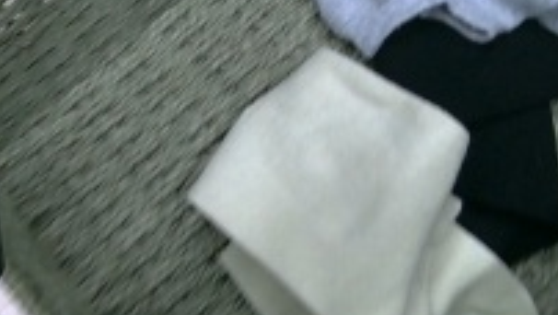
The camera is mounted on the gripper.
- Tell me how far into the scene the cream sock near (371, 241) sits, measured from the camera. Round it.
- 8 inches.
- What's the depth to the point at (553, 302)? Round it.
- 9 inches.
- How far is the cream sock near (371, 241) away from the point at (553, 302)? Round it.
- 3 inches.
